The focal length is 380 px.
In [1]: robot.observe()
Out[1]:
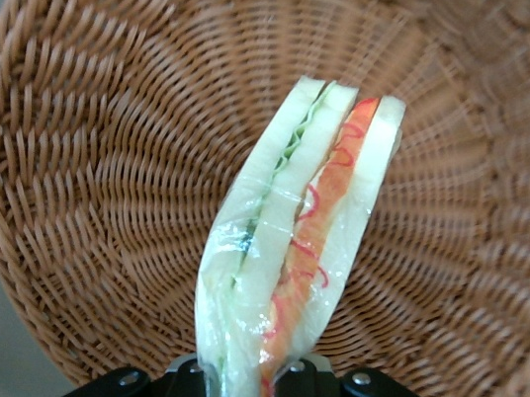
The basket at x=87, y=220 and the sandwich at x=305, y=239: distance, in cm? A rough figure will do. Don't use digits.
fifteen centimetres
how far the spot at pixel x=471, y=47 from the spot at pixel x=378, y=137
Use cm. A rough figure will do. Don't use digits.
seven centimetres
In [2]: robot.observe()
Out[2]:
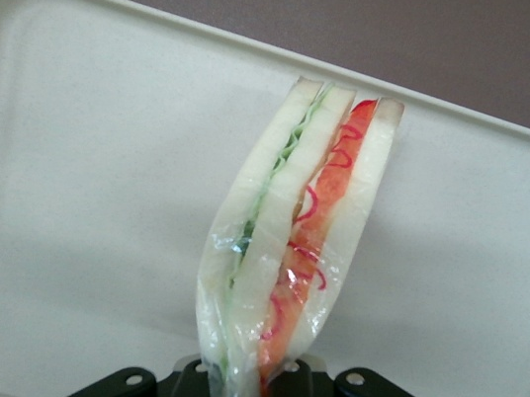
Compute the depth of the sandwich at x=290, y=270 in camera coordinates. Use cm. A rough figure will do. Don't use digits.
twelve centimetres
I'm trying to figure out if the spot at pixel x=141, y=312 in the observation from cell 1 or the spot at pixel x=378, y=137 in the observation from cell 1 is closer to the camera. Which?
the spot at pixel x=378, y=137 in the observation from cell 1
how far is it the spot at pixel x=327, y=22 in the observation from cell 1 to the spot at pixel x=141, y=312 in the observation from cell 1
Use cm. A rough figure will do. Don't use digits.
nineteen centimetres
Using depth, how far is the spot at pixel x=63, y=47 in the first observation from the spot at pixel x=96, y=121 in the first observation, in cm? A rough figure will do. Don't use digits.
four centimetres
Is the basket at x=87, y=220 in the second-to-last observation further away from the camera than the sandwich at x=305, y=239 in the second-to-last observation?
yes
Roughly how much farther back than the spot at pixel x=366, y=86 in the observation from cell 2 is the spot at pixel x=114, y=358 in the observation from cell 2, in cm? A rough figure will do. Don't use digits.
three centimetres
